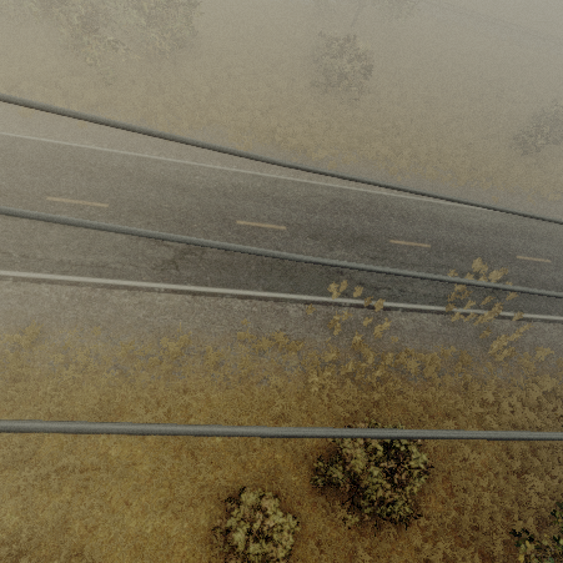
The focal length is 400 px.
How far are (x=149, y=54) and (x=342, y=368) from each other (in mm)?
21759

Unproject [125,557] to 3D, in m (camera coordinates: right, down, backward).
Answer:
(-4.04, 7.24, -10.68)

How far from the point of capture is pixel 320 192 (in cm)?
2039

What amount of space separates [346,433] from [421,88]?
1272 inches

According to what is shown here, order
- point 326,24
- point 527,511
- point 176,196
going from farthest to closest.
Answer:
point 326,24, point 176,196, point 527,511

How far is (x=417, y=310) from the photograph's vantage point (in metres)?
17.2

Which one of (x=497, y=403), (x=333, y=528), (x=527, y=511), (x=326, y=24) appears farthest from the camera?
(x=326, y=24)

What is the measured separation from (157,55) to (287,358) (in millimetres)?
20150

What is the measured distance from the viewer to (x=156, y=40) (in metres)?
22.6

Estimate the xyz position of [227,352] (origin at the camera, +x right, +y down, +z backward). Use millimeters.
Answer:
(-1886, 2593, -14613)

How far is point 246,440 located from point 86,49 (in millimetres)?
18503

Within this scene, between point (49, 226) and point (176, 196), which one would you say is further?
point (176, 196)

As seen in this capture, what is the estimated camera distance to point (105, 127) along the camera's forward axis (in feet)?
66.8

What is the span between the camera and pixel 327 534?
38.0ft

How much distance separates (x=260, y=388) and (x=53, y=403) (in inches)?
248

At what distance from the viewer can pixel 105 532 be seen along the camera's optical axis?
11125mm

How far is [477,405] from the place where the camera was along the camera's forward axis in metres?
14.9

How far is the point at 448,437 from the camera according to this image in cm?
310

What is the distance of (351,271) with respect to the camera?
17665mm

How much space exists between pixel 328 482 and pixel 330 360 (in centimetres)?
412

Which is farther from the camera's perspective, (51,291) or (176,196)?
(176,196)

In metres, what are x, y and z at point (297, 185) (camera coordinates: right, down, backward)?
(0.90, -4.85, -20.41)

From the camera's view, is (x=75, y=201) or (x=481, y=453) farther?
(x=75, y=201)
